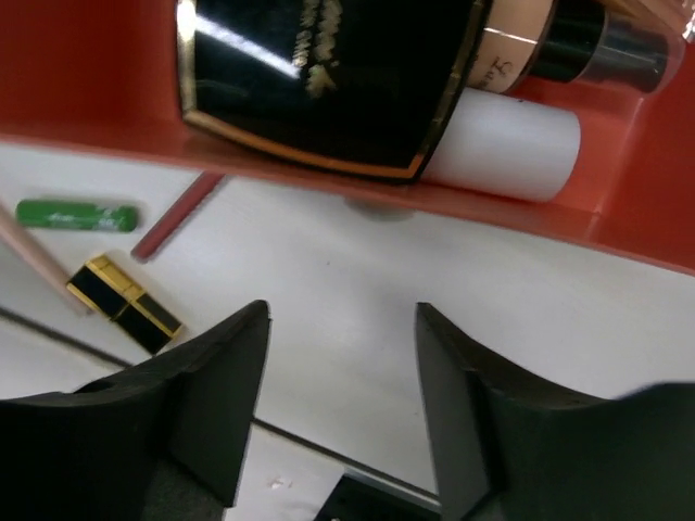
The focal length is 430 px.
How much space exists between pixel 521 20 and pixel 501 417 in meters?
0.10

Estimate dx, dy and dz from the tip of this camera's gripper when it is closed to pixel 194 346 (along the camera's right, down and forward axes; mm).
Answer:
(-32, 2, -49)

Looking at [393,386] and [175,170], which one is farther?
[393,386]

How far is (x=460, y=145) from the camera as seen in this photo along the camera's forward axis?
12.2 cm

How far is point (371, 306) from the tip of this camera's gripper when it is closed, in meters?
0.17

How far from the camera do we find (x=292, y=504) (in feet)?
1.13

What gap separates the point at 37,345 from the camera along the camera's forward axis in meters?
0.30

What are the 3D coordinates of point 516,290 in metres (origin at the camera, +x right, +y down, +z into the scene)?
(0.119, 0.025, 0.317)

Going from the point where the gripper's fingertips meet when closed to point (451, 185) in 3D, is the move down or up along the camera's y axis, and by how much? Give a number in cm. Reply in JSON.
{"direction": "up", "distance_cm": 4.2}

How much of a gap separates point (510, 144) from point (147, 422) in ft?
0.37

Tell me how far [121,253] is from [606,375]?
38.0 cm

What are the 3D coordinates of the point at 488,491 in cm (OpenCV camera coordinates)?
(2.1, 3.8, 6.9)

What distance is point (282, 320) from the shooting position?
310mm

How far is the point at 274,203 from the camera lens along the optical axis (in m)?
0.29

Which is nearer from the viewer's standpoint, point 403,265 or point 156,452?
point 156,452

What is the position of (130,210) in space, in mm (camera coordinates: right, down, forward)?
(-148, -31, 278)

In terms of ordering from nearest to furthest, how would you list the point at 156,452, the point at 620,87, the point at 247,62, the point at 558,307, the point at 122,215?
1. the point at 156,452
2. the point at 247,62
3. the point at 620,87
4. the point at 122,215
5. the point at 558,307

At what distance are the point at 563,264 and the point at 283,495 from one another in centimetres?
28.4

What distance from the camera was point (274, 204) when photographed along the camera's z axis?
11.41 inches

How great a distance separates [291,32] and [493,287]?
0.845ft

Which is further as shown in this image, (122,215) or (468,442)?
(122,215)

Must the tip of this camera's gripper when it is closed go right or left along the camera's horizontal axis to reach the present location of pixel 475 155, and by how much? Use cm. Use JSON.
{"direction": "right", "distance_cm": 4.0}

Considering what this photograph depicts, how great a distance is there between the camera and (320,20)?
96 mm

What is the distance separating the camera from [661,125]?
136mm

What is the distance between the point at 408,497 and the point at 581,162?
0.31 m

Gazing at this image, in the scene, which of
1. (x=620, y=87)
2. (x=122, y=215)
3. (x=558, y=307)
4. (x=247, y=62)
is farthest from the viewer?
(x=558, y=307)

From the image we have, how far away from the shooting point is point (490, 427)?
0.07m
